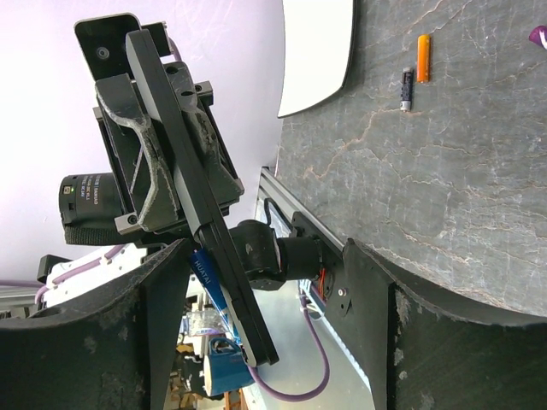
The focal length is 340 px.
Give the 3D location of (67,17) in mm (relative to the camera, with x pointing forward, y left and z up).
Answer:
(534, 330, 304)

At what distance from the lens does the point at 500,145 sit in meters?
0.252

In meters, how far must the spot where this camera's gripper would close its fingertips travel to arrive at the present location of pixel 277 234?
0.516

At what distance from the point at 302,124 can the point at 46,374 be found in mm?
546

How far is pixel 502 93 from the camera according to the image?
0.250 meters

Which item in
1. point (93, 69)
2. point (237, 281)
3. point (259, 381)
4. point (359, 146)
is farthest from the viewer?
point (359, 146)

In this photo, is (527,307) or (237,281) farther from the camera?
(527,307)

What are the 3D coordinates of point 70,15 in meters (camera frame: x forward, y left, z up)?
(0.534, 0.326, 0.307)

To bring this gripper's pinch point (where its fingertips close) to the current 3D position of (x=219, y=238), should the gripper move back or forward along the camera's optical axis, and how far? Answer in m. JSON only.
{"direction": "back", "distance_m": 0.023}

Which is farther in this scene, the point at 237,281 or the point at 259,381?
the point at 259,381

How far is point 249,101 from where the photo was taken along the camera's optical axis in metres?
0.679

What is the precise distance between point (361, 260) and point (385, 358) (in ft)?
0.112

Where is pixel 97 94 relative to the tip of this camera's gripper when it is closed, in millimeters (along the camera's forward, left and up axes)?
(54, 105, 86)

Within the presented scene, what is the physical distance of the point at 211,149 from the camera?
13.2 centimetres

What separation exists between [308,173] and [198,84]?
0.340 meters

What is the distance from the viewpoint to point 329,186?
1.599ft

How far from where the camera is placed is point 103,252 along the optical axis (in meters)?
0.380

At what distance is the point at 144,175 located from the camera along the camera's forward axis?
0.177 meters

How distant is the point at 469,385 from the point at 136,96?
20.4 centimetres

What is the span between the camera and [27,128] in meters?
0.574

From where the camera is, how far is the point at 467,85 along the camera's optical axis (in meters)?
0.278

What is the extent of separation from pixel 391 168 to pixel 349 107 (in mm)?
121

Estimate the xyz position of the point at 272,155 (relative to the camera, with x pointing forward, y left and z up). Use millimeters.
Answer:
(745, 0, 110)

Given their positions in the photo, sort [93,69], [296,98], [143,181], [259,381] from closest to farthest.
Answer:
[143,181] → [93,69] → [259,381] → [296,98]

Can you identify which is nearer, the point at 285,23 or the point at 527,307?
the point at 527,307

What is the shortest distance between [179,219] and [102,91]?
0.298 feet

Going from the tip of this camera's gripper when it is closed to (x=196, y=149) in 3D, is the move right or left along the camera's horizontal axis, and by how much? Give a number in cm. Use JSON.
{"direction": "left", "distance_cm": 2.8}
